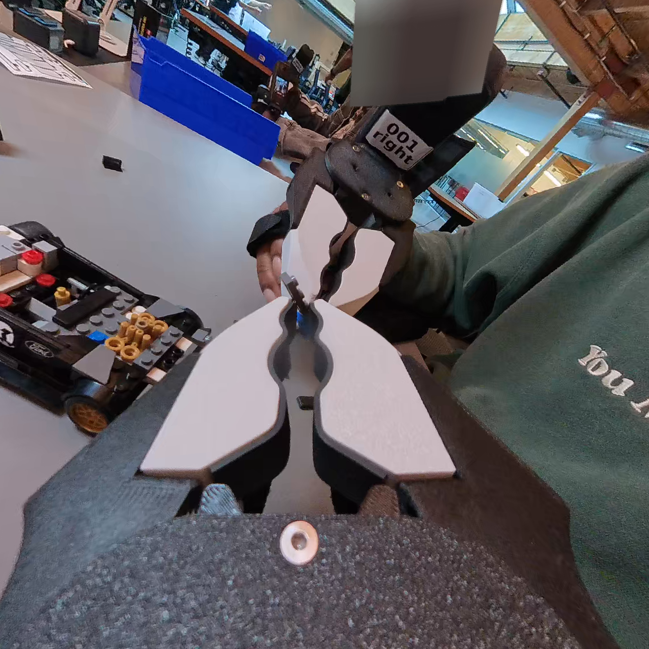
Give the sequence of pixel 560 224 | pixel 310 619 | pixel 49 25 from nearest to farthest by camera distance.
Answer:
1. pixel 310 619
2. pixel 560 224
3. pixel 49 25

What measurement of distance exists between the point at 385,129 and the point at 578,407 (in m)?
0.22

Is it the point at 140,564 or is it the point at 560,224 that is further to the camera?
the point at 560,224

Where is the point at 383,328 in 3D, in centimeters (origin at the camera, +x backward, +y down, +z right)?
(-34.7, 0.5, 6.1)

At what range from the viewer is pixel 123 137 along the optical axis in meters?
0.36

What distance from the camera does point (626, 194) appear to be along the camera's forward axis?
0.28m

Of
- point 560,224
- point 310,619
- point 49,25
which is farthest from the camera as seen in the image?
point 49,25

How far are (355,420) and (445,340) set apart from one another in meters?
0.44

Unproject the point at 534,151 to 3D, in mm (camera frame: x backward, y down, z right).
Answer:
(-5104, -2652, 3193)

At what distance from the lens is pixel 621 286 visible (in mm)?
238

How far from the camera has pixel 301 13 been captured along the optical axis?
4872 millimetres

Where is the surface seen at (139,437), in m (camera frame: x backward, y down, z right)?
(-0.066, 0.025, -0.041)

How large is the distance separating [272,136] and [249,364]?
743 millimetres

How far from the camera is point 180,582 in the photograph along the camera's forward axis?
0.04m

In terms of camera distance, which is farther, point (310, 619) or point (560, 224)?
point (560, 224)

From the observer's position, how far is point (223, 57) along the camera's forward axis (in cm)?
252.7

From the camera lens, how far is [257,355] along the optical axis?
3.63 inches

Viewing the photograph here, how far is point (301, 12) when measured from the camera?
486.5 centimetres

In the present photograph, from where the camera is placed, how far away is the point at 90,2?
363.6cm

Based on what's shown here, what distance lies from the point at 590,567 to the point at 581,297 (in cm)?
17.8

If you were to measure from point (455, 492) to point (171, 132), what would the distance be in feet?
1.85

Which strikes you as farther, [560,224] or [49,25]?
[49,25]

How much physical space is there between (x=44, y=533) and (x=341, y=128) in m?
1.13
